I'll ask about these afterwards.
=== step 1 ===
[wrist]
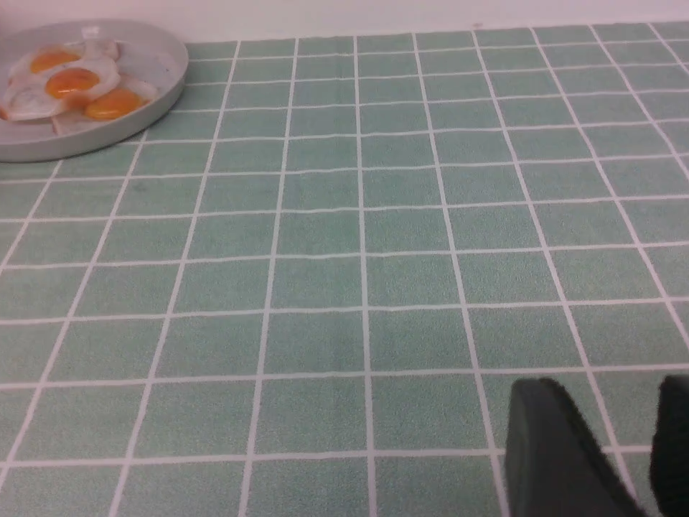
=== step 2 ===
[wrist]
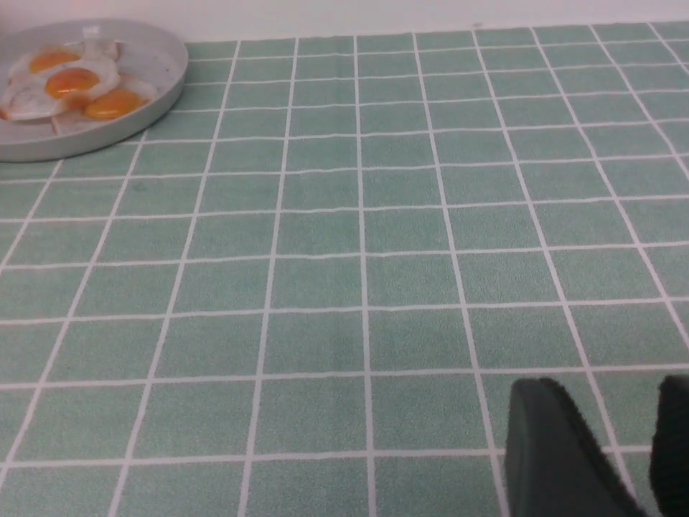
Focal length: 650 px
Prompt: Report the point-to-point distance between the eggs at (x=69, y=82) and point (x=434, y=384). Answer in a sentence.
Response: The straight-line distance between the eggs at (x=69, y=82) and point (x=434, y=384) is 347 mm.

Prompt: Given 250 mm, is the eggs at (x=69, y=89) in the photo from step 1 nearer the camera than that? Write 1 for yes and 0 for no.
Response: 0

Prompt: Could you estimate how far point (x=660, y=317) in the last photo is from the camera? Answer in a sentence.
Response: In camera coordinates, point (x=660, y=317) in the last photo has a depth of 307 mm.

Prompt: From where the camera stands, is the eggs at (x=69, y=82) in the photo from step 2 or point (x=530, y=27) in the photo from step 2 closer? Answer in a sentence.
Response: Between the eggs at (x=69, y=82) in the photo from step 2 and point (x=530, y=27) in the photo from step 2, the one more in the foreground is the eggs at (x=69, y=82) in the photo from step 2.

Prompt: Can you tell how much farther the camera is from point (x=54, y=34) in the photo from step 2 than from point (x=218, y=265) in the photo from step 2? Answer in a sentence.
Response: From the viewpoint, point (x=54, y=34) in the photo from step 2 is farther than point (x=218, y=265) in the photo from step 2 by approximately 184 mm.

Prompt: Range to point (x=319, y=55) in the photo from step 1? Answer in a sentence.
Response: The range from the camera to point (x=319, y=55) in the photo from step 1 is 535 mm.

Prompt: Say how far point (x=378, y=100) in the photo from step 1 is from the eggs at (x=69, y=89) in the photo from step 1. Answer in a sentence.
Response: Taking depth into account, point (x=378, y=100) in the photo from step 1 and the eggs at (x=69, y=89) in the photo from step 1 are 218 mm apart.

